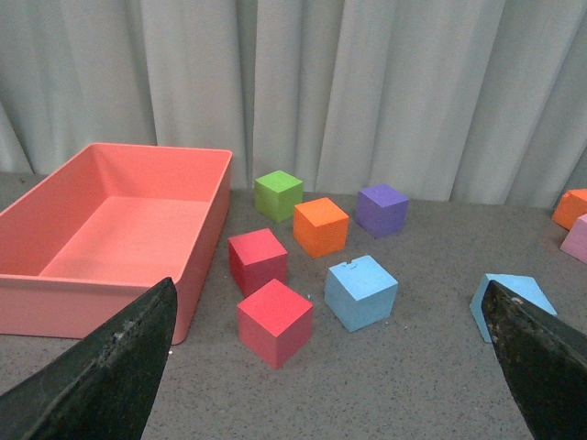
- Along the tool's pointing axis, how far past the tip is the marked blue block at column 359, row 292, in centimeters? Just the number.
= 24.4
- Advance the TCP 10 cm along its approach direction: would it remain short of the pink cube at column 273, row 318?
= Yes.
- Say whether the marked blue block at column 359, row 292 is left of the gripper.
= No.
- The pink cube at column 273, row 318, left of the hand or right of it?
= left
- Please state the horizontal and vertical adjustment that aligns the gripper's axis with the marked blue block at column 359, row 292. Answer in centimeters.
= 6.8 right, 20.5 down
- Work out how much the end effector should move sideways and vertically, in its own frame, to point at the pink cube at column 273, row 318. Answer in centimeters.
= 2.8 left, 20.2 down
